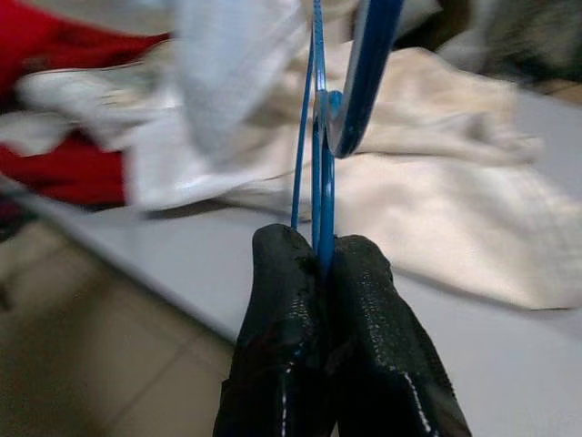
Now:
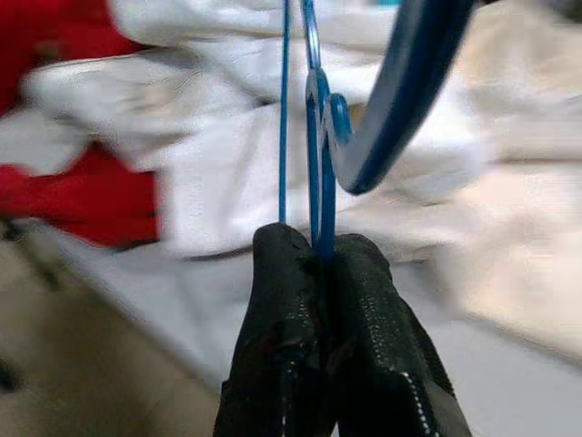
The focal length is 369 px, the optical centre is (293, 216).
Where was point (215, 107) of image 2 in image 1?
[171, 102]
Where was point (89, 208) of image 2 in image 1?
[72, 172]
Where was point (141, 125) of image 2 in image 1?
[115, 114]
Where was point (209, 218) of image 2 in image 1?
[165, 177]
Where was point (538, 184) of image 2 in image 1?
[412, 169]
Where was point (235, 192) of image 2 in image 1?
[184, 160]
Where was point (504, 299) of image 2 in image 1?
[380, 241]
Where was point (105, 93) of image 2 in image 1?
[87, 91]
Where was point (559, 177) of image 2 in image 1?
[427, 166]
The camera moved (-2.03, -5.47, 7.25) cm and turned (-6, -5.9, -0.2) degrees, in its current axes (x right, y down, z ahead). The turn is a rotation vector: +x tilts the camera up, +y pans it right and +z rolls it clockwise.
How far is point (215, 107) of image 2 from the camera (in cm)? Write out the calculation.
In image 1: (171, 102)
Lens distortion: small
Without the rotation = (171, 102) rotated by (6, 5.9, 0.2) degrees = (209, 62)
Parallax in y = 62 - 107 = -45 px
Pixels from centre = 62 - 216 = -154 px
Depth = (focal length * move down - pixels from centre * move ahead) / parallax = (369 * (-5.47) - (-154) * 7.25) / (-45) = (-2018.43 - (-1116.5)) / (-45) = -901.93 / (-45) = 20.0 cm
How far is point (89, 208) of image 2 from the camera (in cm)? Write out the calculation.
In image 1: (72, 172)
Lens distortion: small
Without the rotation = (72, 172) rotated by (6, 5.9, 0.2) degrees = (118, 135)
Parallax in y = 135 - 208 = -73 px
Pixels from centre = 135 - 216 = -81 px
Depth = (focal length * move down - pixels from centre * move ahead) / parallax = (369 * (-5.47) - (-81) * 7.25) / (-73) = (-2018.43 - (-587.25)) / (-73) = -1431.18 / (-73) = 19.6 cm
